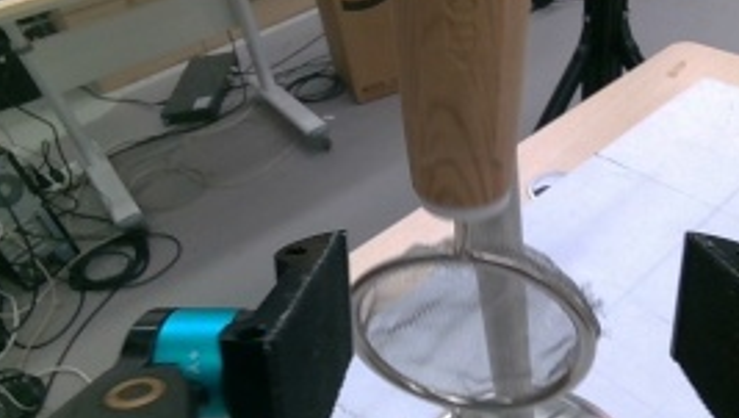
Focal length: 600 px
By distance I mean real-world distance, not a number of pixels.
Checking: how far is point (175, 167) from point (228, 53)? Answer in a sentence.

The real-world distance between point (175, 167) and point (228, 53) is approximately 0.64 m.

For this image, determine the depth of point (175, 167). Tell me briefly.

Point (175, 167) is at a depth of 1.92 m.

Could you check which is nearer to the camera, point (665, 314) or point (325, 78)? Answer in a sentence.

Of point (325, 78) and point (665, 314), the one nearer the lens is point (665, 314).

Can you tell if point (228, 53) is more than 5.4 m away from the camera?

no

